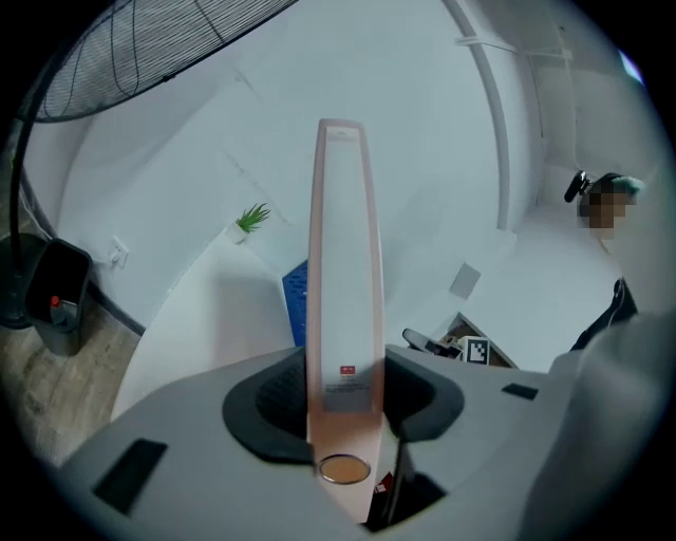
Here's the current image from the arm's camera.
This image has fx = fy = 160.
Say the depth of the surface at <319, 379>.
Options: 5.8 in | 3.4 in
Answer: 3.4 in
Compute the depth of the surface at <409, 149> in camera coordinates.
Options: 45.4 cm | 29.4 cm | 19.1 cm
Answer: 45.4 cm
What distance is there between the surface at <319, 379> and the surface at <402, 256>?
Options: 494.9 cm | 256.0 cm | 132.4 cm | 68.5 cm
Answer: 68.5 cm
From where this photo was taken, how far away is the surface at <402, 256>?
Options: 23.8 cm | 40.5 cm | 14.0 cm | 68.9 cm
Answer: 68.9 cm
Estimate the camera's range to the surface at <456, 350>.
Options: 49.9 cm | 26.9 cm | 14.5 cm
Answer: 26.9 cm
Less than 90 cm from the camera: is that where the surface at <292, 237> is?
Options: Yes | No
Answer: Yes
